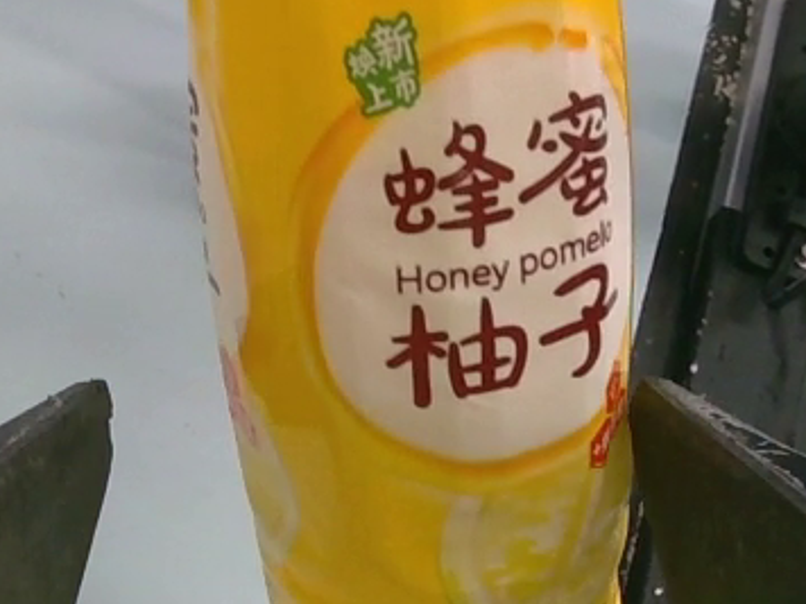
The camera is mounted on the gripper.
Question: How far should you strafe to line up with the bottle near (410, 111)? Measure in inches. Answer in a sentence.
Answer: Seen from the wrist camera, the bottle near (410, 111) is offset from the fingertips by 0.2 inches right.

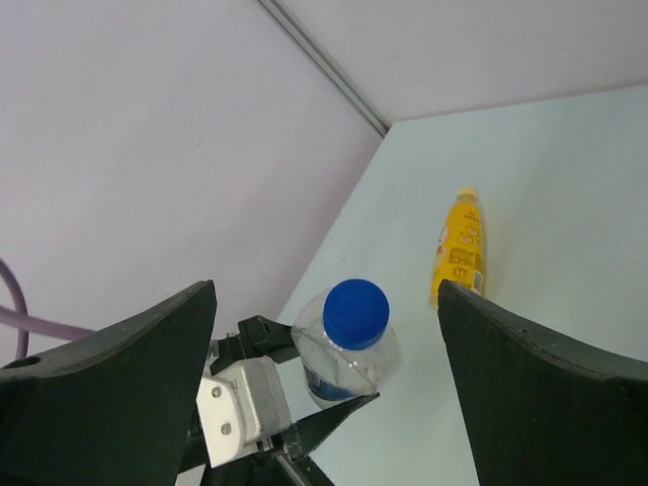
Question: How far should you strafe to line up with the blue cap? Measure in inches. Answer in a sentence.
Answer: Seen from the wrist camera, the blue cap is offset from the fingertips by 0.5 inches right.

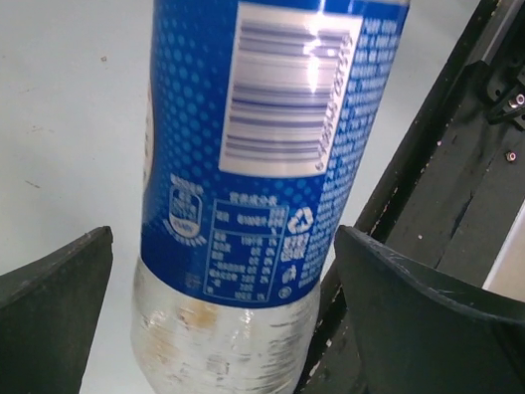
Question: How far should you strafe to line up with the label near (269, 78)? Measure in inches. Answer in a sentence.
Answer: Seen from the wrist camera, the label near (269, 78) is offset from the fingertips by 0.4 inches right.

